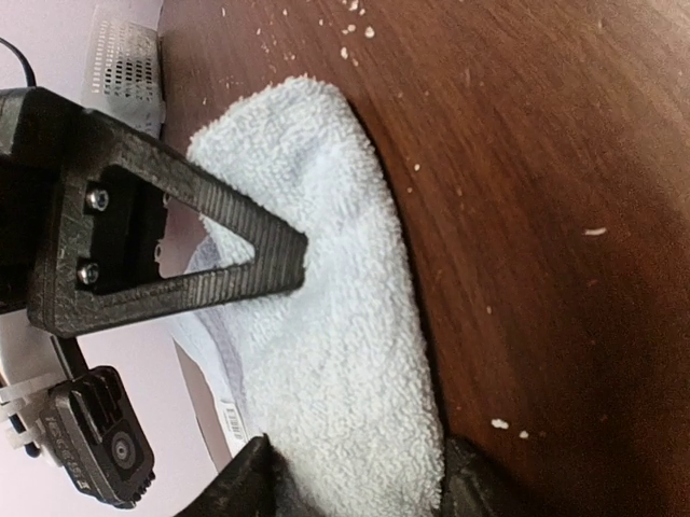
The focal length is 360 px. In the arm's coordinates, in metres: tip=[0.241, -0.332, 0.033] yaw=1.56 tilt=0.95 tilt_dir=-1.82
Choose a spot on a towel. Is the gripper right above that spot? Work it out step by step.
Towel: pixel (321, 366)
Where the gripper would land: (358, 457)
Offset right in the picture: about -0.008 m
Offset up in the picture: about 0.028 m
Picture right, in the arm's axes = (cos(yaw), sin(yaw)) = (cos(1.56), sin(1.56)) = (0.011, 1.000)
Picture up, in the arm's axes = (-sin(yaw), cos(yaw)) = (-1.000, 0.011)
Move = offset right * picture right + offset up * picture up = -0.008 * (0.011, 1.000) + 0.028 * (-1.000, 0.011) = (-0.028, -0.008) m
Target = tip + move = (0.241, -0.332) + (-0.028, -0.008) = (0.213, -0.340) m
Distance to move = sqrt((-0.028)^2 + (-0.008)^2) = 0.029 m
Lined up (within 0.02 m)? 0.029 >= 0.02, so no
